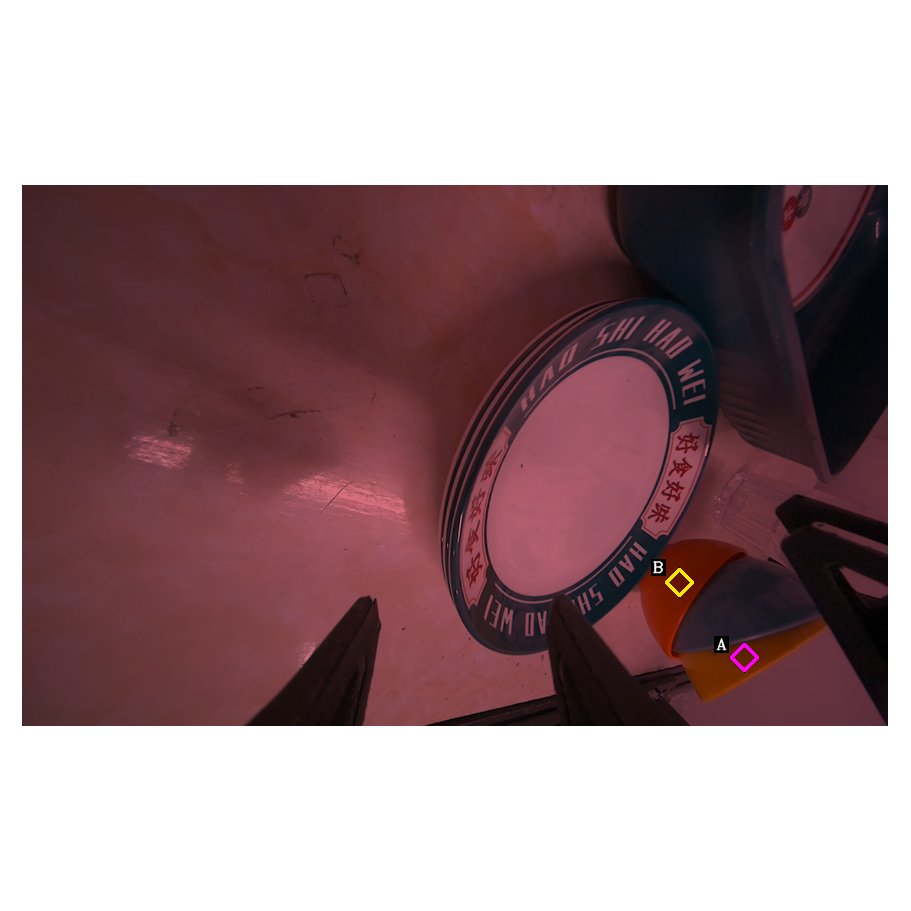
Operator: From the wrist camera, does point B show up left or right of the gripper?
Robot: right
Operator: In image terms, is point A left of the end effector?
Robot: No.
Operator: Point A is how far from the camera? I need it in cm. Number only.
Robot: 21.4
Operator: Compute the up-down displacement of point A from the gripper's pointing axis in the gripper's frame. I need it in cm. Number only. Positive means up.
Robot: -13.5
